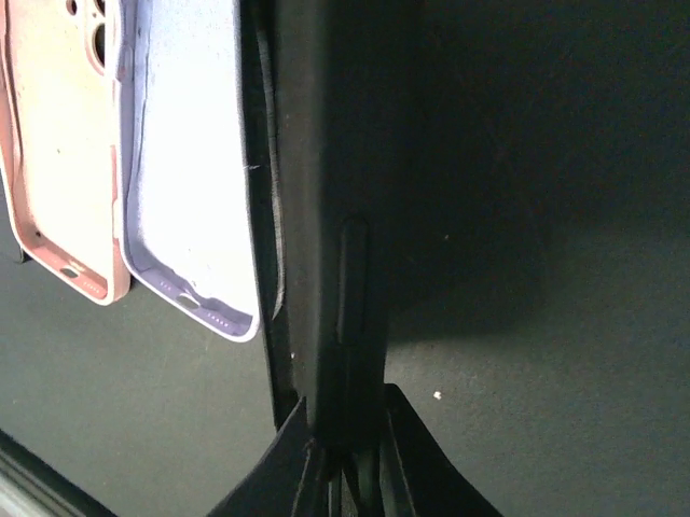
[request] Taking depth into account, what's the distance between the point at (132, 30) and the point at (55, 96)?
Options: 7 mm | 30 mm | 14 mm | 62 mm
[reply] 62 mm
[request] So how far away from us is the point at (396, 450) in this picture?
Options: 64 mm | 39 mm
[reply] 64 mm
[request] Tell me the distance between the camera and the point at (650, 120).
Options: 91 mm | 165 mm | 299 mm
[reply] 91 mm
[request] Determine whether the point at (688, 242) is positioned at a distance of less than 200 mm from the camera.
Options: No | Yes
[reply] Yes
[request] Give the depth of the point at (55, 96) relative to the camera.
Options: 646 mm | 271 mm | 418 mm | 175 mm
[reply] 175 mm
[request] Compute the norm of the vector from the point at (396, 450) to the point at (485, 477).
Options: 113 mm | 224 mm
[reply] 113 mm
[request] Let me know the depth of the point at (132, 30).
Options: 47 mm | 81 mm | 139 mm | 239 mm
[reply] 139 mm
[request] Which is further into the scene, the point at (485, 477) or the point at (440, 451)?
Options: the point at (485, 477) | the point at (440, 451)
[reply] the point at (485, 477)
